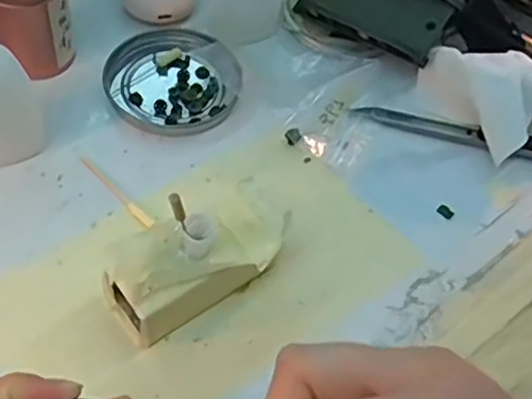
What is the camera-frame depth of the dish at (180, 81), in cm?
38.5
